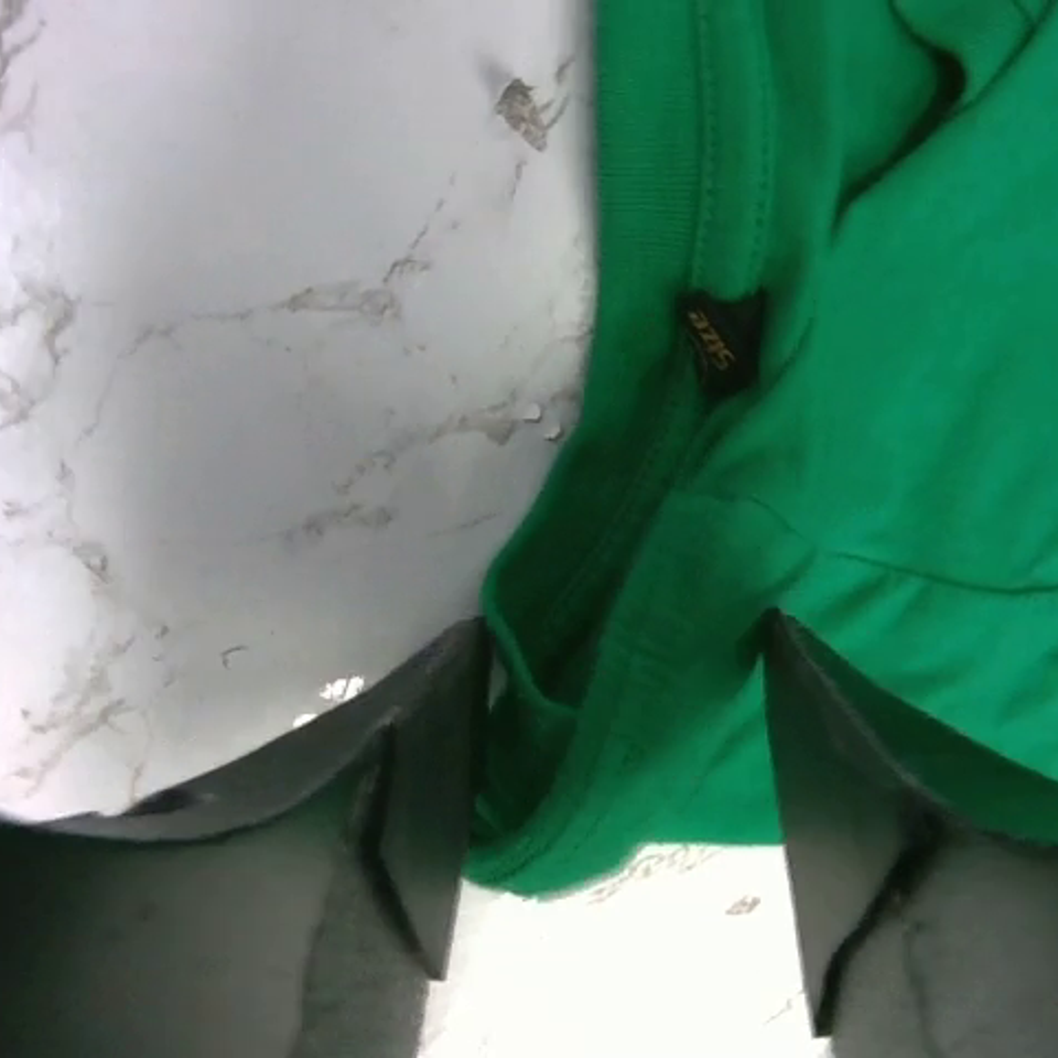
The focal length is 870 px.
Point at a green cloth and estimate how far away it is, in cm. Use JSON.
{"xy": [1019, 463], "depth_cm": 19.3}
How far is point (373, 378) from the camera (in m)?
0.130
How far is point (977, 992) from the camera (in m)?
0.063
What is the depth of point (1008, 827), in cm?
6.4
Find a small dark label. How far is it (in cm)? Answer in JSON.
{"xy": [724, 329], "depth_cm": 14.2}
